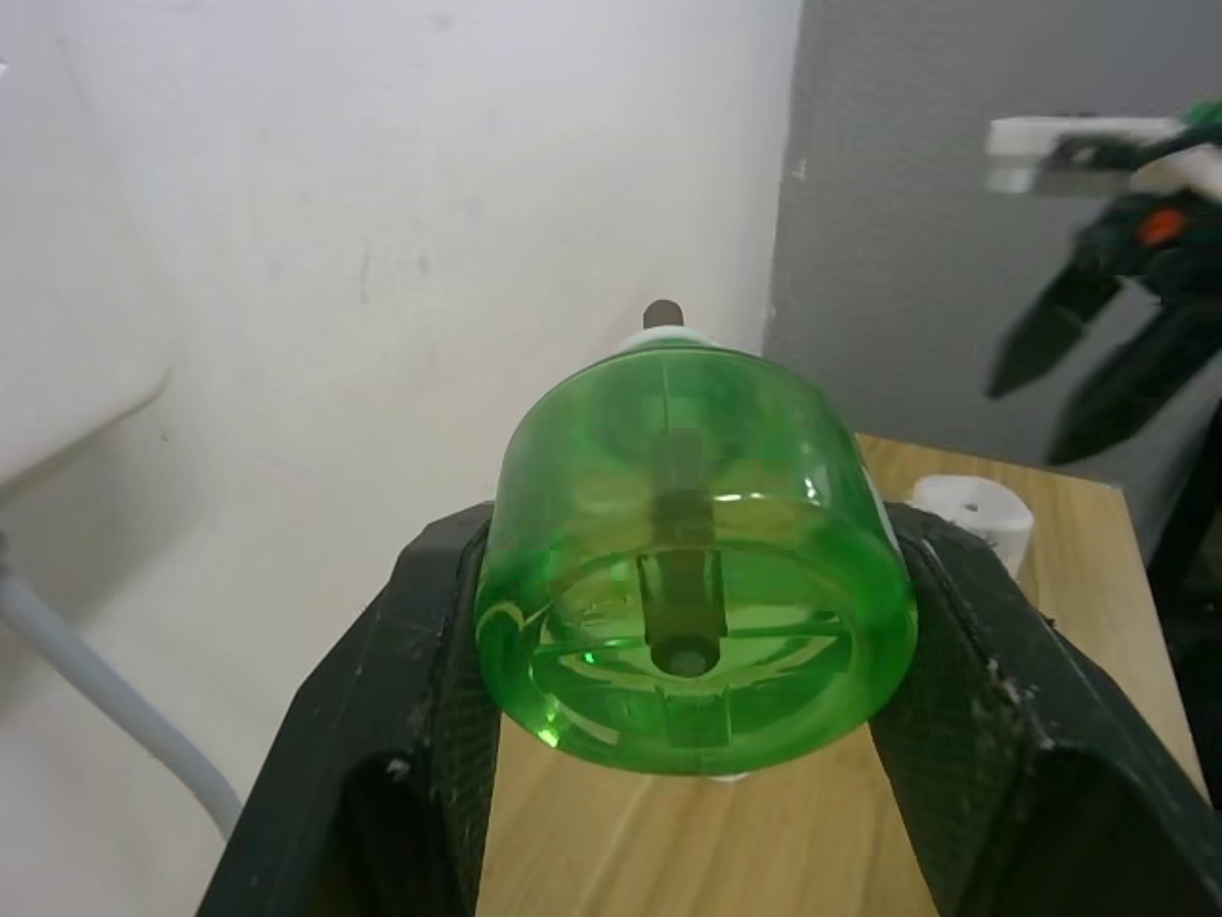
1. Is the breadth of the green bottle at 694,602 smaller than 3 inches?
Yes.
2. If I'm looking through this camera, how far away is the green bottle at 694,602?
Looks like 2.7 inches.
